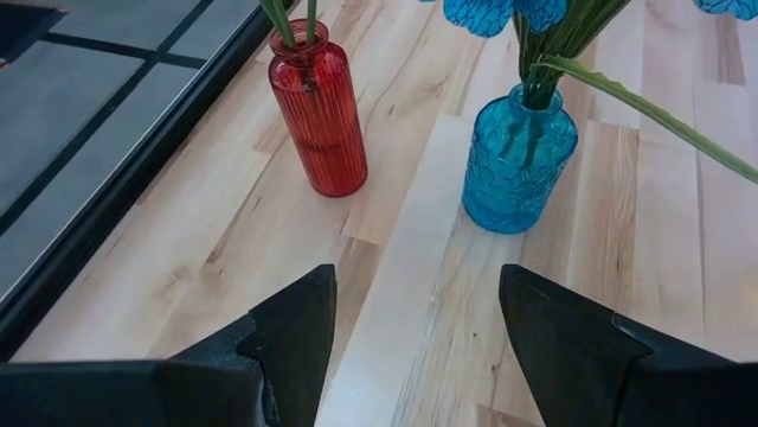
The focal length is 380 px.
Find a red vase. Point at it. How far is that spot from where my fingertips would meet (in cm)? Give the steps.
Where the fingertips would meet: at (418, 284), depth: about 11.0 cm
Red vase: at (320, 113), depth: about 25.2 cm
Forward = object depth - fingertip depth = 25.2 - 11.0 = 14.2 cm
Right of the fingertips: about -5.1 cm
Down from the fingertips: about -8.7 cm
Distance = sqrt(forward^2 + right^2 + down^2) = sqrt(14.2^2 + (-5.1)^2 + (-8.7)^2) = 17.4 cm
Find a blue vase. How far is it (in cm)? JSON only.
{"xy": [516, 160], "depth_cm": 23.1}
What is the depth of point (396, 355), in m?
0.26
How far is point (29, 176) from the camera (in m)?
1.56
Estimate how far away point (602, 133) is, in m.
0.34
